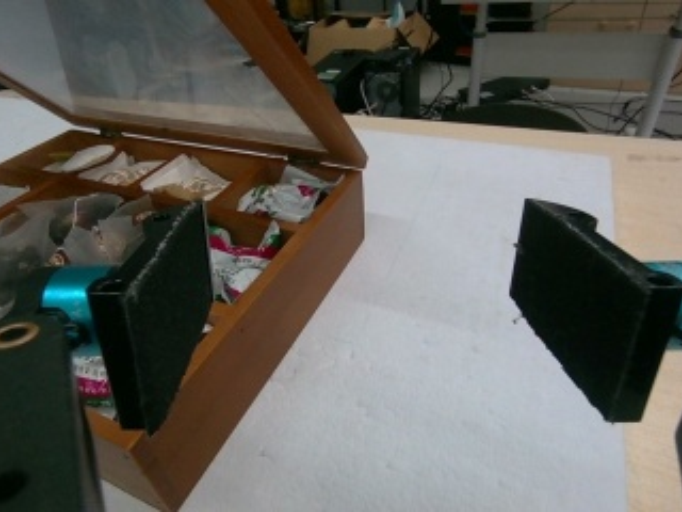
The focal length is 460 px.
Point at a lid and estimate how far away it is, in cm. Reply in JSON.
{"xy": [186, 69], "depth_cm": 25.8}
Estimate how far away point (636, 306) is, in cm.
7.3
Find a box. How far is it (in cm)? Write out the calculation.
Position in the image: (350, 30)
Endpoints: (307, 41), (428, 27)
Span in the image = √((428 - 307)² + (41 - 27)²) = 122 px
Actual span ≈ 69.4 cm
Distance from the camera = focal length × actual span / span in the image = 460 × 69.4 / 122 = 261.7 cm
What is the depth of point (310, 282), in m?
0.242
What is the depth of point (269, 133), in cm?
28.5
